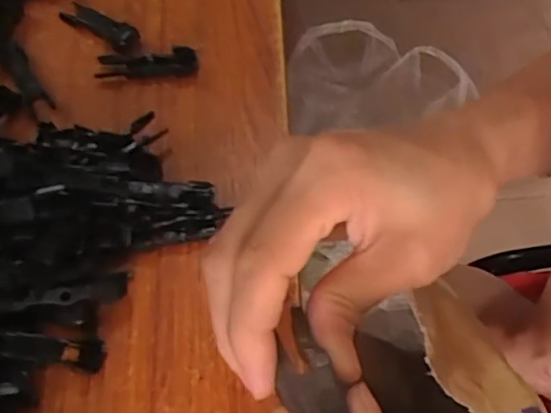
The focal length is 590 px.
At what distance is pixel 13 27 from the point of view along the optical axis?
14.25 inches

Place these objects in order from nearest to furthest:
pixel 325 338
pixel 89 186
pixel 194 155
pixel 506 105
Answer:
pixel 325 338 < pixel 506 105 < pixel 89 186 < pixel 194 155

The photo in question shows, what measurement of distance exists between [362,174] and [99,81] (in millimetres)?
205

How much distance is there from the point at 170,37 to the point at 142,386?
200 mm

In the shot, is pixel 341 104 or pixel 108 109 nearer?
pixel 108 109

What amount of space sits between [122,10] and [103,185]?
138mm

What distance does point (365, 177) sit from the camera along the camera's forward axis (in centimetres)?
18.2

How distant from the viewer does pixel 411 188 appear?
0.622 feet

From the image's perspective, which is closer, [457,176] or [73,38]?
[457,176]

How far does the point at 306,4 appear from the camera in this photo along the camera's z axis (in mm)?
1133

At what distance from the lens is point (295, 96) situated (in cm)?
82.5

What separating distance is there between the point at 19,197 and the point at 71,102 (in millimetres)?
88

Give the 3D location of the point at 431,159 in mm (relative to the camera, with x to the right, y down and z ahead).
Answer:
(52, -16, 196)

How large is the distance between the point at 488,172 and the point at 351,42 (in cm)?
63.6

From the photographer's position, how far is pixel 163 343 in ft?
0.86

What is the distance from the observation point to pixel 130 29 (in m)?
0.34

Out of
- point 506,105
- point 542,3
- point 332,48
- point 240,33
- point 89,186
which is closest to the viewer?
point 506,105

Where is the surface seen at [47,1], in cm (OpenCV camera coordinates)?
(-14.3, -12.8, 36.8)

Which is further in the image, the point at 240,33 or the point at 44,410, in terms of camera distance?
the point at 240,33

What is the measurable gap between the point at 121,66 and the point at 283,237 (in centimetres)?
19.9

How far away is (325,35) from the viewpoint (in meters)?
0.78

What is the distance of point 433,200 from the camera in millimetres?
193

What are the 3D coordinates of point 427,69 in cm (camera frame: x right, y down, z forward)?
(22.0, -19.8, 85.2)
